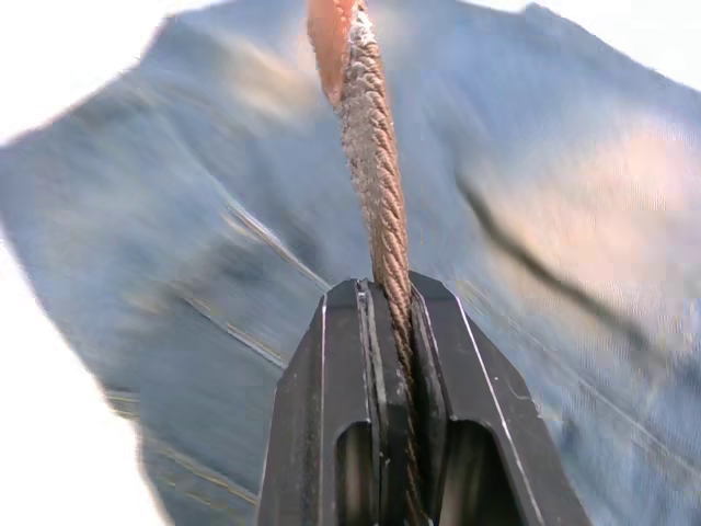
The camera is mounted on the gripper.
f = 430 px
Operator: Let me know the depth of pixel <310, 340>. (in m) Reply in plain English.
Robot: 0.070m.
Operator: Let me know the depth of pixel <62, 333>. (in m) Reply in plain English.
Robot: 0.220m.
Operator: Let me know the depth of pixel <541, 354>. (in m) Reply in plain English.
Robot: 0.196m.
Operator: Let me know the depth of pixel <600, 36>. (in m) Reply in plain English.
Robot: 0.344m.
